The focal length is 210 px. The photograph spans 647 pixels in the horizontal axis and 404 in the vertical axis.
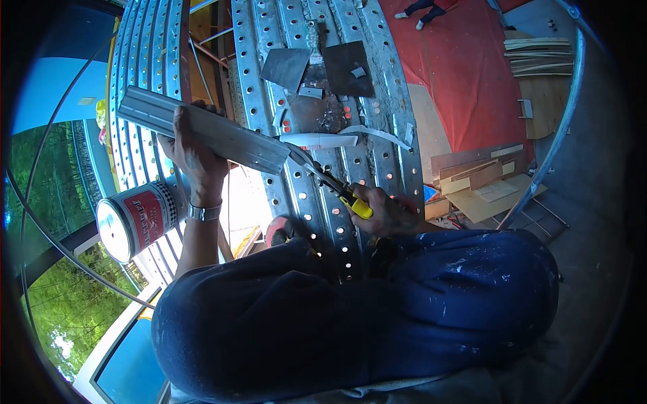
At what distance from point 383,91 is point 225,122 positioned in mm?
352

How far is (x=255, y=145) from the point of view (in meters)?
0.256

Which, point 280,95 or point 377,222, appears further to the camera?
point 280,95

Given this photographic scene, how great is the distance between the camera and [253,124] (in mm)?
431

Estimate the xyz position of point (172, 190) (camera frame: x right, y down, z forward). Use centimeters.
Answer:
(-42.5, -2.7, 46.2)

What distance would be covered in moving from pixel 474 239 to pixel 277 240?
1.322ft

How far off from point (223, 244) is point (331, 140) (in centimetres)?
41.3

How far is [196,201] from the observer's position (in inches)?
8.97

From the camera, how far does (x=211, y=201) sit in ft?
0.800

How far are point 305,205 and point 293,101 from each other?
241 millimetres

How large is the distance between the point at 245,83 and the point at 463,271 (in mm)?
528

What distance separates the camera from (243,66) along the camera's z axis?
39.6cm

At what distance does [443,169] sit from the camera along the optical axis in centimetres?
303.9

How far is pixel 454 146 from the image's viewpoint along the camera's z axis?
2.916 meters

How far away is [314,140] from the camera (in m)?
0.409

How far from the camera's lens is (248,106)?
1.382 ft

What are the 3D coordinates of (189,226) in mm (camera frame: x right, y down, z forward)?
(-181, 35, 233)

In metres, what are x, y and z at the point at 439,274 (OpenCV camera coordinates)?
(0.116, 0.076, 0.178)

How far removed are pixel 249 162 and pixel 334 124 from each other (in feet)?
0.775
